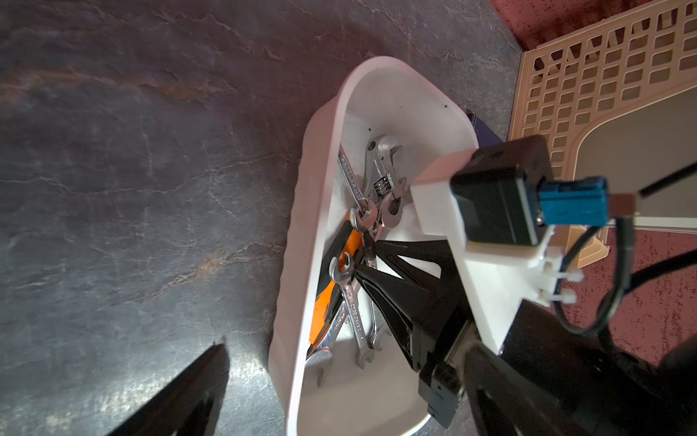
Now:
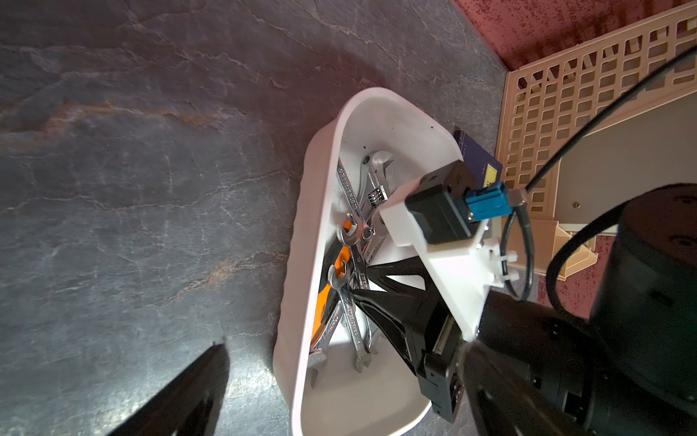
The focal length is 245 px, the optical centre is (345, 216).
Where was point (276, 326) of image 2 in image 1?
[272, 323]
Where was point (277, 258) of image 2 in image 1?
[273, 250]
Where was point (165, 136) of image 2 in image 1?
[142, 110]
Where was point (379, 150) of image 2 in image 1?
[386, 135]
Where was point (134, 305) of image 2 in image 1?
[111, 302]
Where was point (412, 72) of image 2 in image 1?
[422, 48]
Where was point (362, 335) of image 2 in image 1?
[365, 330]
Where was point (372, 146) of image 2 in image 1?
[378, 129]
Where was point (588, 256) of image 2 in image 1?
[600, 249]
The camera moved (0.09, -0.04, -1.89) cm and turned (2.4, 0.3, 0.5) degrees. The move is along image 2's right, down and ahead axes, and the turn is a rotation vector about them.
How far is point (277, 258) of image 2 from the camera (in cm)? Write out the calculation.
Match in image 1: (273, 250)
Lens distortion: small
Without the rotation = (273, 250) rotated by (-2.4, -0.3, -0.5) degrees = (271, 261)
Disparity in x = 271 - 277 = -6 px, too small to triangulate
Depth by eye: about 20.2 cm
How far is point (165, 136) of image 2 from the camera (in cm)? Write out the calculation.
Match in image 1: (142, 110)
Lens distortion: small
Without the rotation = (142, 110) rotated by (-2.4, -0.3, -0.5) degrees = (142, 123)
Disparity in x = 142 - 165 = -23 px
Pixels from centre = 142 - 345 = -203 px
Depth = (focal length * move right - pixels from centre * move ahead) / disparity = (245 * 0.09 - (-203) * (-1.89)) / (-23) = (22.05 - 383.67) / (-23) = -361.62 / (-23) = 15.7 cm
